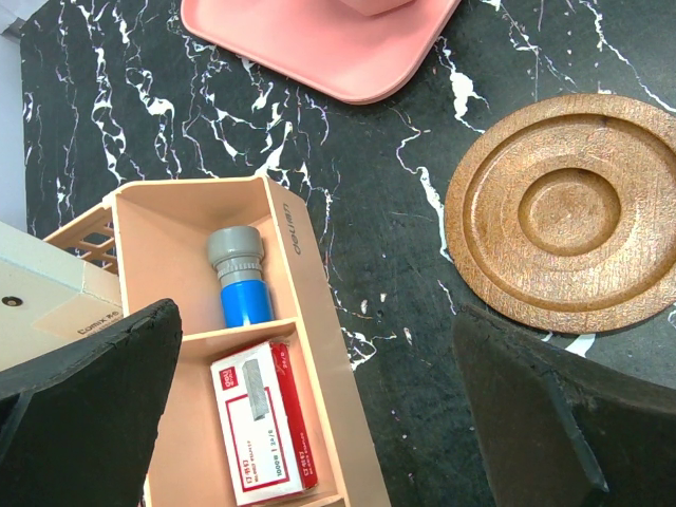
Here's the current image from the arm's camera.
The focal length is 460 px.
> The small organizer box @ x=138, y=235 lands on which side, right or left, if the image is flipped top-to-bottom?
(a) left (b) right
(a) left
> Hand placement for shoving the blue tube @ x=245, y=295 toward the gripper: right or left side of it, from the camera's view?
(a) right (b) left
(b) left
